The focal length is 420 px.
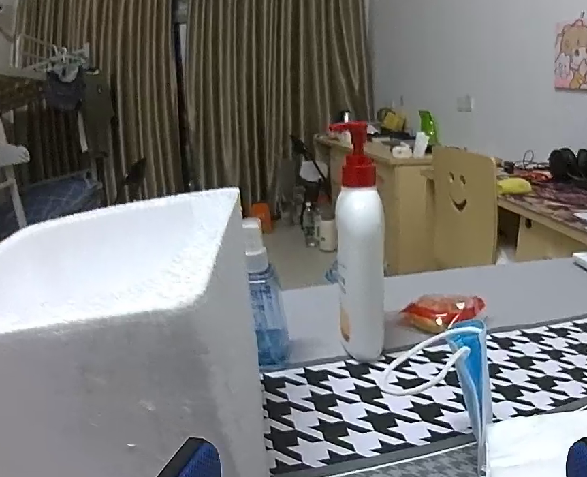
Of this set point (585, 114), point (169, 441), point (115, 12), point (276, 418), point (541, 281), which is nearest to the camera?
point (169, 441)

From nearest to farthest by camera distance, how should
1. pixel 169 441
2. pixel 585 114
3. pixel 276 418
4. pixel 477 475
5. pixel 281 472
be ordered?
pixel 169 441, pixel 477 475, pixel 281 472, pixel 276 418, pixel 585 114

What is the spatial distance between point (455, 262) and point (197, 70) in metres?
2.89

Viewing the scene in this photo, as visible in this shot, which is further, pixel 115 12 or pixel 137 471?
pixel 115 12

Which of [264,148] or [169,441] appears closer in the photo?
[169,441]

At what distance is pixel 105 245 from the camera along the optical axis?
0.26 metres

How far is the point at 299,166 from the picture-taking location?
316.1 centimetres

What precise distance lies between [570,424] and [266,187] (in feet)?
11.69

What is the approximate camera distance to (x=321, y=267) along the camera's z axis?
8.210 ft

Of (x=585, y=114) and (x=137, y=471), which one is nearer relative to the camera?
(x=137, y=471)

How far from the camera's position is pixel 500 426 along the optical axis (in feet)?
0.64

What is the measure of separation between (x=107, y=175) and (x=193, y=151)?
781mm

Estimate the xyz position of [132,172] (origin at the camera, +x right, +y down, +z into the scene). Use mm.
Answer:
(-1037, -445, 2530)

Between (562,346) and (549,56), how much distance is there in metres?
1.54

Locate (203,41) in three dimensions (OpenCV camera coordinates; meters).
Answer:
(-0.828, -1.668, 3.242)

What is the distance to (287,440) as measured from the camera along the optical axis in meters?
0.26

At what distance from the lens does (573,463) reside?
3.07 inches

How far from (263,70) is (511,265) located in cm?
328.6

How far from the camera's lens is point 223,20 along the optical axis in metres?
3.21

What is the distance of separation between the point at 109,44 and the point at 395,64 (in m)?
2.37

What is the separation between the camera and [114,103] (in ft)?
10.67

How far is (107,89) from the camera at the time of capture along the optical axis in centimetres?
312.2

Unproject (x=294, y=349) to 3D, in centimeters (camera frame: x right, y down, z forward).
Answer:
(0.0, 9.8, 36.6)
